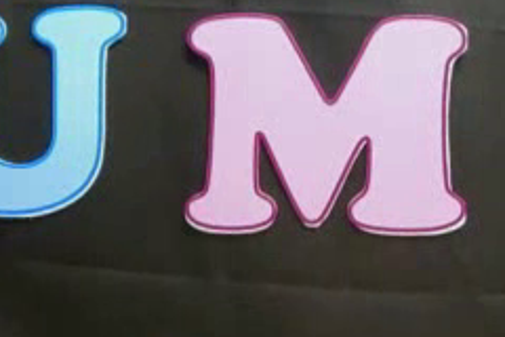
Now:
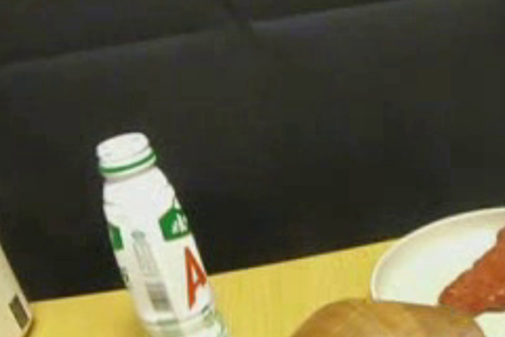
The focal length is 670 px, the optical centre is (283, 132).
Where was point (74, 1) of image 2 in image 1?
[348, 247]
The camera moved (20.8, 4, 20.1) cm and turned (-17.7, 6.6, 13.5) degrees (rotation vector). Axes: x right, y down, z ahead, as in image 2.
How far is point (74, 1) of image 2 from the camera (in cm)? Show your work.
Same point in image 1: (348, 247)
Lens distortion: too large to triangulate
Estimated depth: about 63.3 cm
